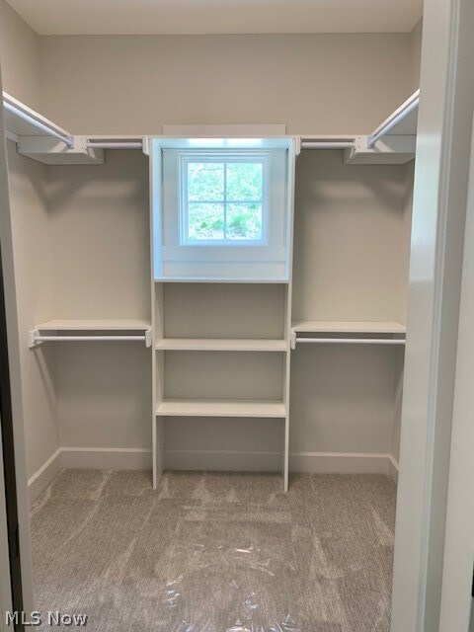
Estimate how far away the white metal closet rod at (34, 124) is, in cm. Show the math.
Edges: (3, 103), (73, 144)
True span ≈ 39.0 cm
Span in pixels = sqrt((73 - 3)^2 + (144 - 103)^2) = 81 px
Focal length ≈ 430 px
Depth = focal length * true span / span in pixels = 430 * 39.0 / 81 = 207.0 cm
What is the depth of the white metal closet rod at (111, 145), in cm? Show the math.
Edges: (87, 145), (142, 145)
True span ≈ 30.4 cm
Span in pixels = 142 - 87 = 55 px
Depth = focal length * true span / span in pixels = 430 * 30.4 / 55 = 237.7 cm
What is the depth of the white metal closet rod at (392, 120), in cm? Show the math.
Edges: (367, 147), (419, 97)
True span ≈ 33.0 cm
Span in pixels = sqrt((419 - 367)^2 + (147 - 97)^2) = 72 px
Depth = focal length * true span / span in pixels = 430 * 33.0 / 72 = 197.1 cm
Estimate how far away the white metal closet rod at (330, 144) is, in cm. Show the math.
Edges: (300, 144), (352, 146)
True span ≈ 28.3 cm
Span in pixels = sqrt((352 - 300)^2 + (146 - 144)^2) = 52 px
Depth = focal length * true span / span in pixels = 430 * 28.3 / 52 = 234.0 cm
